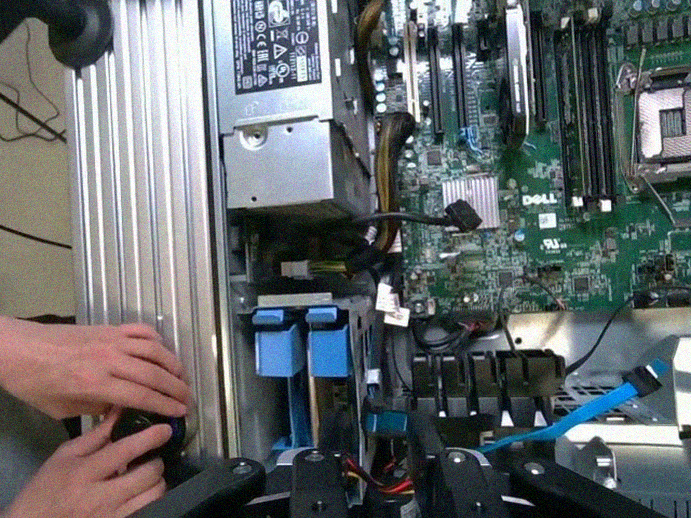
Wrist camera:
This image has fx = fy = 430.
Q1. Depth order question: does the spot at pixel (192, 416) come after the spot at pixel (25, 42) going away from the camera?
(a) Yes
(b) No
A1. b

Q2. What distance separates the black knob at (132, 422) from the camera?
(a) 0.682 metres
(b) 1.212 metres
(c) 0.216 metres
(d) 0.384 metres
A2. d

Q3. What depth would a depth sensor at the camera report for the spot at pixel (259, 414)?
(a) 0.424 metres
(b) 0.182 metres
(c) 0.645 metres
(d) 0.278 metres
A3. d

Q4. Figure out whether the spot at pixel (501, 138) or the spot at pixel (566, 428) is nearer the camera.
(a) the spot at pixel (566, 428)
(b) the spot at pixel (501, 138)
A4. a

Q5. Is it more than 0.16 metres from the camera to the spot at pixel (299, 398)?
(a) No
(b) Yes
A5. b

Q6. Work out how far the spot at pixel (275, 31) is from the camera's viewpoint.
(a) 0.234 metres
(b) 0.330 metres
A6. a

